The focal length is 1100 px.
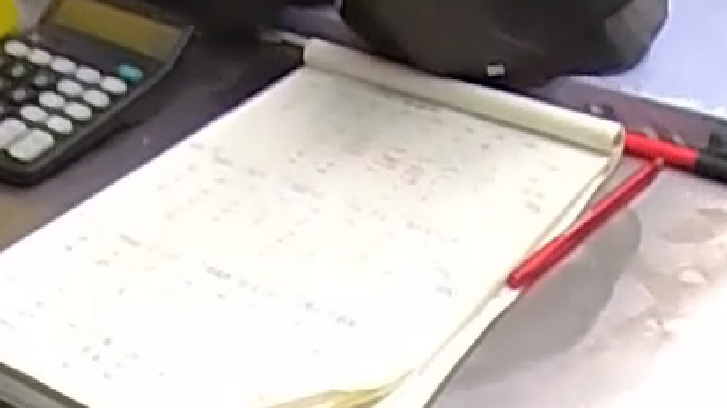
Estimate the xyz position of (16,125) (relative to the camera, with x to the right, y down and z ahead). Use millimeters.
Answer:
(-195, -44, 634)

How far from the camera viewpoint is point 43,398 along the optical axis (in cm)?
47.5

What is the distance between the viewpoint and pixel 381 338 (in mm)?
488

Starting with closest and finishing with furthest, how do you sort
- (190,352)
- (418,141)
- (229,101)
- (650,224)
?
(190,352), (650,224), (418,141), (229,101)

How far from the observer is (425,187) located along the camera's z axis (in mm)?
578

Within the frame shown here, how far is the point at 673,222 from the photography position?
0.552 m

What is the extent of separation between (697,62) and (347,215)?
10.71 inches

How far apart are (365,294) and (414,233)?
0.052m

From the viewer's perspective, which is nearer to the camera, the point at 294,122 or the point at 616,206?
the point at 616,206

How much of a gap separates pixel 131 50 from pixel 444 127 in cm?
19.7

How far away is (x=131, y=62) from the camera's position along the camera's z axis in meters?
0.665

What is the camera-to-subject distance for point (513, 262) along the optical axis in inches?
20.66

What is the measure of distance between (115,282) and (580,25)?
0.296 metres

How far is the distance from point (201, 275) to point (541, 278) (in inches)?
6.38

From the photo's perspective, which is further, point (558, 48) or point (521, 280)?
point (558, 48)

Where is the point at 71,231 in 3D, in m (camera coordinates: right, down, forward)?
(-0.144, 0.013, 0.553)

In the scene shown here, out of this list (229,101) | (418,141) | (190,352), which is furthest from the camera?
(229,101)

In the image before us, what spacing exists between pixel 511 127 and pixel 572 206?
0.087 metres

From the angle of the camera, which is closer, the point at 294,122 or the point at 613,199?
the point at 613,199

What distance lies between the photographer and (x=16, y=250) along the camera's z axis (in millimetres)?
540

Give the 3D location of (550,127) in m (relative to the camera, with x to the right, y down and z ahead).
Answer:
(0.105, -0.043, 0.618)

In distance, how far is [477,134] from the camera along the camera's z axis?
62.9 centimetres

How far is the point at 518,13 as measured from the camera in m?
0.606
